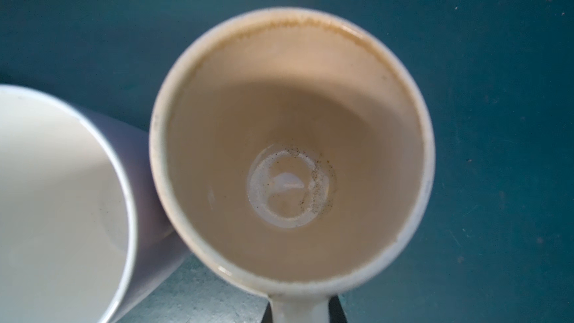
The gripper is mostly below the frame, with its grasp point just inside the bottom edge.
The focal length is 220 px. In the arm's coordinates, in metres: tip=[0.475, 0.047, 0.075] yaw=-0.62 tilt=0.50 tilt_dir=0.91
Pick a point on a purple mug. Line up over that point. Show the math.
Purple mug: pixel (38, 223)
Where the gripper would land: (286, 308)
Error right in the picture ≈ -0.116 m
Error up in the picture ≈ 0.032 m
Picture right, in the arm's axes = (cos(yaw), sin(yaw)) = (cos(-0.62), sin(-0.62)) = (0.814, -0.581)
Picture up, in the arm's axes = (-sin(yaw), cos(yaw)) = (0.581, 0.814)
Move = error right * picture right + error up * picture up = -0.116 * (0.814, -0.581) + 0.032 * (0.581, 0.814) = (-0.076, 0.093) m
Target = tip + move = (0.475, 0.047) + (-0.076, 0.093) = (0.399, 0.140) m
Distance to move = sqrt((-0.076)^2 + 0.093^2) = 0.120 m
Lined up already (within 0.02 m)? 0.120 >= 0.02, so no
